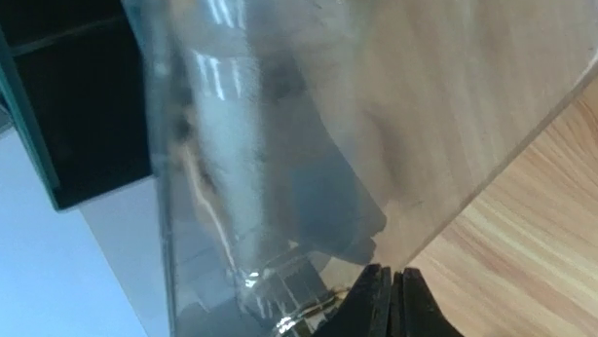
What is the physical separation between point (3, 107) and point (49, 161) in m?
0.041

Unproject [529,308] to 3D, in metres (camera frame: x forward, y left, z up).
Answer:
(0.279, -0.108, -0.065)

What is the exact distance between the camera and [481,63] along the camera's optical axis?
23.1cm

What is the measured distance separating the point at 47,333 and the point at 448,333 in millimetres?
699

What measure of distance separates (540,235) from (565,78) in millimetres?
76

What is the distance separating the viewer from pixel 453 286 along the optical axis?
33.8cm

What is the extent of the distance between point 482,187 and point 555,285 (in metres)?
0.054

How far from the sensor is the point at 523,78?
0.730 feet

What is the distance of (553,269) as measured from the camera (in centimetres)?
25.4

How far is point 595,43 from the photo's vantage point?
0.631 ft

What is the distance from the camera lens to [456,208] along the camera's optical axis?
29.6 cm

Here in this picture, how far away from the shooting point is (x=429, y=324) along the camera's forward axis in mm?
96

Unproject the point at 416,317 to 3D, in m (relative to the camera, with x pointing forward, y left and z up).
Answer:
(0.099, -0.019, -0.024)

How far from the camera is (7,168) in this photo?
63.7 cm

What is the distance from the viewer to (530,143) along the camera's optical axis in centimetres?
24.0

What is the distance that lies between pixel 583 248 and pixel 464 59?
0.088m

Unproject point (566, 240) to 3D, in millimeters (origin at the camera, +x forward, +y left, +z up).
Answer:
(240, -108, -29)

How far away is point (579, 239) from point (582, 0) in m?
0.095
